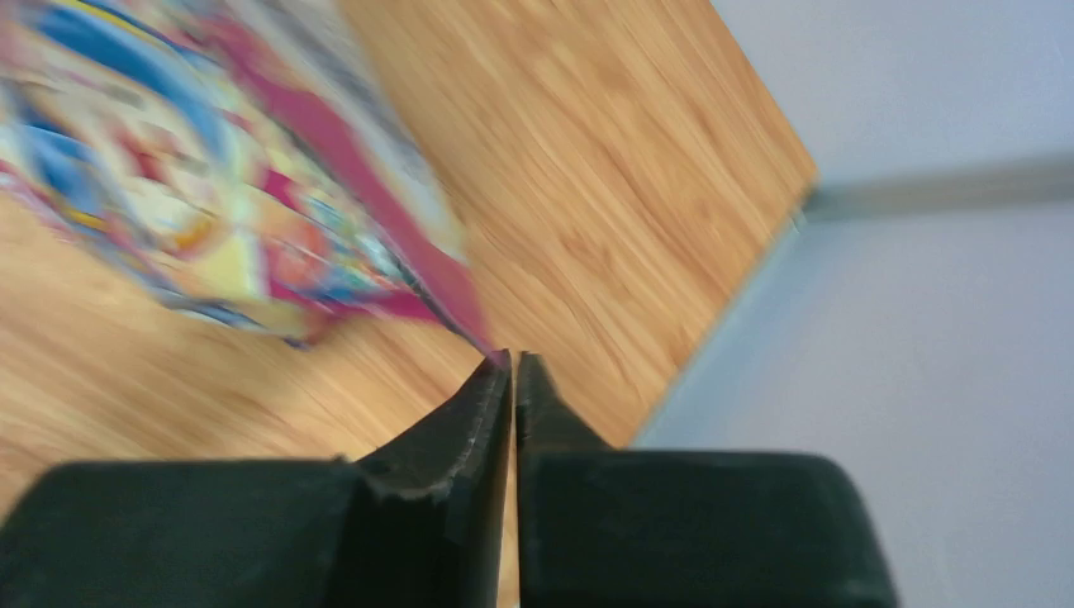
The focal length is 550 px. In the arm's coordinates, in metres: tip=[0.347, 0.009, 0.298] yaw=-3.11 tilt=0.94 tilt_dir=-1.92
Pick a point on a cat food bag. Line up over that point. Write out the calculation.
Cat food bag: at (210, 151)
Where the gripper would land: (353, 317)
Offset right in the image ≈ -0.075 m
Offset up in the image ≈ 0.064 m
Image right, in the arm's axes = (cos(yaw), sin(yaw)) = (cos(-3.11), sin(-3.11)) = (-1.000, -0.032)
Image up, in the arm's axes = (-sin(yaw), cos(yaw)) = (0.032, -1.000)
Move = offset right × image right + offset up × image up = -0.075 × (-1.000, -0.032) + 0.064 × (0.032, -1.000) = (0.077, -0.062) m
Goal = tip + move = (0.347, 0.009) + (0.077, -0.062) = (0.424, -0.053) m
Length of the move = √(0.077² + (-0.062)²) = 0.099 m
Lined up before the move (within 0.02 m)? 0.099 ≥ 0.02, so no
